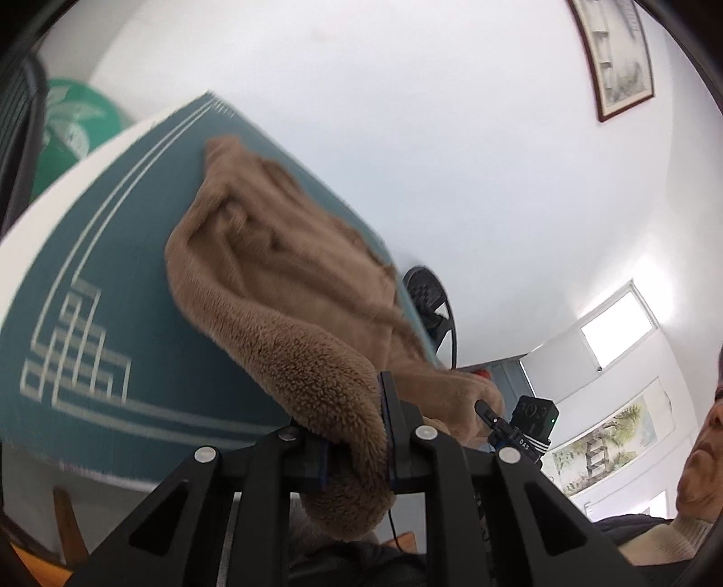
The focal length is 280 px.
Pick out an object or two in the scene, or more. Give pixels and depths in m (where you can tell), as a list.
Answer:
- teal mat [91,271]
- brown fleece garment [289,289]: 0.315 m
- white table [27,226]

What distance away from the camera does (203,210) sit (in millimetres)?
228

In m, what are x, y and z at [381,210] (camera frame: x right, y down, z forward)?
(0.077, -0.320, 0.894)

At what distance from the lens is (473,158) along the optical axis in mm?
768

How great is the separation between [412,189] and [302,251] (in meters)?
0.641

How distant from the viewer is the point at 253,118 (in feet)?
1.852

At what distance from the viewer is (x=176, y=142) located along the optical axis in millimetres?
270

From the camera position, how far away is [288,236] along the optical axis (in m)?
0.329

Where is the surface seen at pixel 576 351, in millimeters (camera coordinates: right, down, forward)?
(2387, 502, 2335)

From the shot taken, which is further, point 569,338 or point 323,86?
point 569,338

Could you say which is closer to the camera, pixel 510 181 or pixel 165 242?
pixel 165 242

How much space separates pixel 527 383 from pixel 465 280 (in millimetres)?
2042

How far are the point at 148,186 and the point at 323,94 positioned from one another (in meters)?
0.557

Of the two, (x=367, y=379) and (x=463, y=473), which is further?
(x=367, y=379)

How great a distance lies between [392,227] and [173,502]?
0.987 metres

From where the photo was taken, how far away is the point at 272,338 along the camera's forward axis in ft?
0.337

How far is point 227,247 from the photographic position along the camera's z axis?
0.245m

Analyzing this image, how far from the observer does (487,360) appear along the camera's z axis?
250.8cm
